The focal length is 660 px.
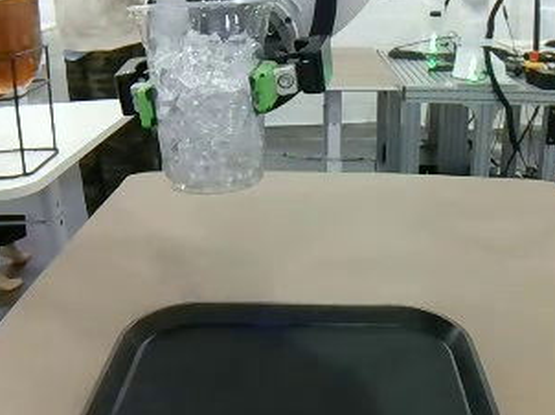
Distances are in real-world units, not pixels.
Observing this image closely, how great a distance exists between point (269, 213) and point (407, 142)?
78.51 inches

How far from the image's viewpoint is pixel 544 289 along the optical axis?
58.3cm

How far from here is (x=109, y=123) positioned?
116.3cm

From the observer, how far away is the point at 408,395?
0.432 m

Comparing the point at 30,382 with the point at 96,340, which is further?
the point at 96,340

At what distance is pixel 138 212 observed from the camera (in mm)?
778

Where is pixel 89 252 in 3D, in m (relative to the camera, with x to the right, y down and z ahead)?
(-0.196, 0.044, 0.669)

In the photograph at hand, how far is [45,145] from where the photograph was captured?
1038mm

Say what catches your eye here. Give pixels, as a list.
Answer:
- cup (206, 103)

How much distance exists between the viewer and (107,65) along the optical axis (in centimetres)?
223.6

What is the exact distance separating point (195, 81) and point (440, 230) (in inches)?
16.41

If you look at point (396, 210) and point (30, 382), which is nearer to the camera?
point (30, 382)

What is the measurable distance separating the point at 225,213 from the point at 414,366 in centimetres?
35.6

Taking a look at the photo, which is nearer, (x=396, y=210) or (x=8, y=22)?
(x=396, y=210)

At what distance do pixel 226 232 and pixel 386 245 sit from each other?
0.171 meters

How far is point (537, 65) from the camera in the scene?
2.471 metres

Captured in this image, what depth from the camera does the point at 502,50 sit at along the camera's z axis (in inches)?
104.93

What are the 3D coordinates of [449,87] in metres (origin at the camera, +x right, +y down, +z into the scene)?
(0.627, -0.451, 2.365)
